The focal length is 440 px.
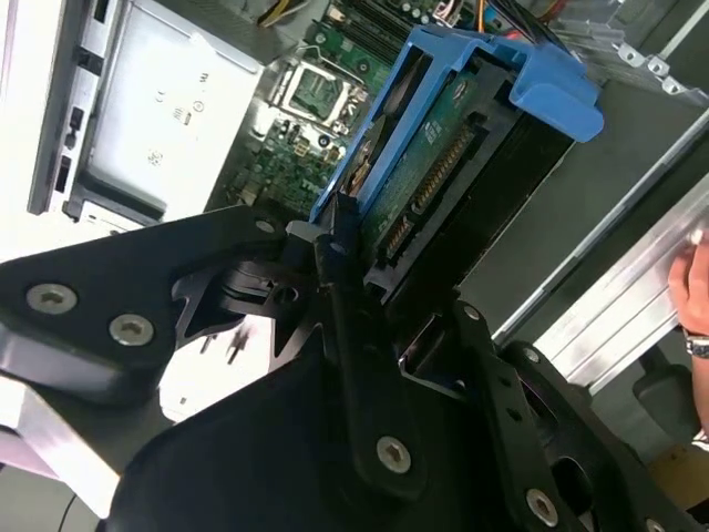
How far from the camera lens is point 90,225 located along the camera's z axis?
292 millimetres

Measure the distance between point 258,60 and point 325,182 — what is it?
181 millimetres

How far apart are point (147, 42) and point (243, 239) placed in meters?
0.21

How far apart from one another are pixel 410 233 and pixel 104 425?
82mm

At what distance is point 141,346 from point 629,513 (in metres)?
0.09

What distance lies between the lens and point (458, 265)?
0.390 ft

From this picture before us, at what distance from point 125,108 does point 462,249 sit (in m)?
0.24

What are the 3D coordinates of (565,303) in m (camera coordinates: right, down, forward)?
(0.152, 0.028, 0.312)

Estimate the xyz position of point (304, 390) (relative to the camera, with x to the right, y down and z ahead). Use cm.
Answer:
(-0.8, 2.2, 7.6)

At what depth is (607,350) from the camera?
565 millimetres

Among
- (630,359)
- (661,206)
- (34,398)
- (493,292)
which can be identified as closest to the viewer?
(34,398)

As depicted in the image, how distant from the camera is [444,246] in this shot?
0.12 meters

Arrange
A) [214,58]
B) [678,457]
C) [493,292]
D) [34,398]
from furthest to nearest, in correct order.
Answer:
1. [678,457]
2. [493,292]
3. [214,58]
4. [34,398]

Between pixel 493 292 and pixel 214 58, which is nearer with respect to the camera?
pixel 214 58

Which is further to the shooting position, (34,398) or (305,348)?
(305,348)

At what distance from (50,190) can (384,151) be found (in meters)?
0.25

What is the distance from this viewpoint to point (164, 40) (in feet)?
0.80

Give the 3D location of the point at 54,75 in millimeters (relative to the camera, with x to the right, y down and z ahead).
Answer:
(-166, -105, 243)

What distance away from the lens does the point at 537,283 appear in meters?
0.32

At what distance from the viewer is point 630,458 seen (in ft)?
0.30

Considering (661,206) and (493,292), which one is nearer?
(661,206)

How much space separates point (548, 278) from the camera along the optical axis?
0.31 metres

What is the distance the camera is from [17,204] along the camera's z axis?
0.931 feet
